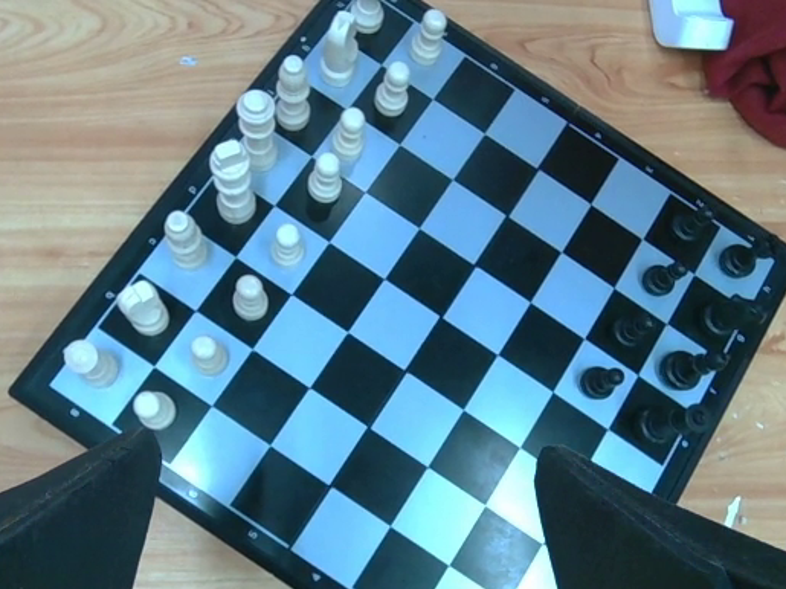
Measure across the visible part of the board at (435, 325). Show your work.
True span ~ 27.6 cm
Edge pixels: (271, 573), (579, 109)
Apparent span = sqrt((579 - 271)**2 + (573 - 109)**2) = 557 px
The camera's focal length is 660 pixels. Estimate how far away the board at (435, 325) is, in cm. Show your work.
Depth = focal length * true span / apparent span = 660 * 27.6 / 557 = 32.7 cm
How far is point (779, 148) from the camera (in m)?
0.367
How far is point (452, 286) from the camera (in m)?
0.315
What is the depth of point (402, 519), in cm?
29.4
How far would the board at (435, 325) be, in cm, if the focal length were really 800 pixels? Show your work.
Depth = focal length * true span / apparent span = 800 * 27.6 / 557 = 39.6 cm
